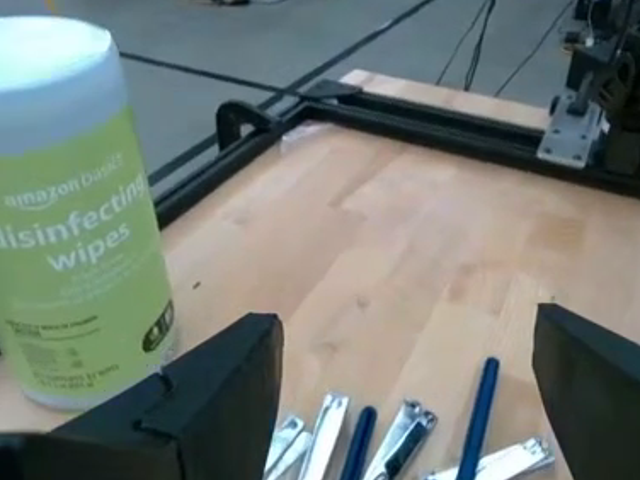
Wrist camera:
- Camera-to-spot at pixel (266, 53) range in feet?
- Around 10.9 feet.
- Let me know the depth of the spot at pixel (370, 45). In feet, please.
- Close to 11.2 feet.
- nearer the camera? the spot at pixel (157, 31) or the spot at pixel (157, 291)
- Closer: the spot at pixel (157, 291)
